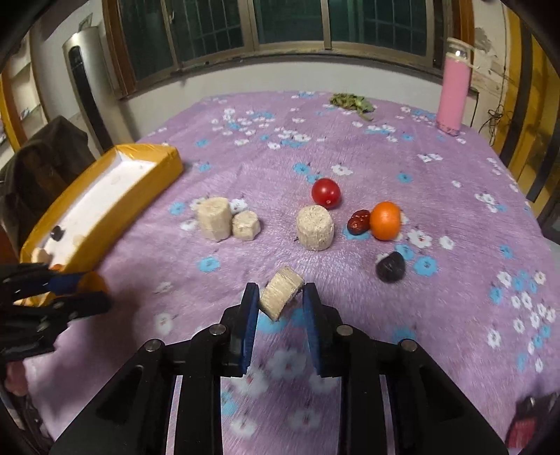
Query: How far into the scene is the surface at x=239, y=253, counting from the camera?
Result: Approximately 192 millimetres.
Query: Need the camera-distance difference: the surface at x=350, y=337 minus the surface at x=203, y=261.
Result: Approximately -117 millimetres.
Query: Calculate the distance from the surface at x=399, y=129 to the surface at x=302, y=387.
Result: Approximately 448 millimetres.
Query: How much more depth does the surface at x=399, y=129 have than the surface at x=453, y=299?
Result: Approximately 209 millimetres.
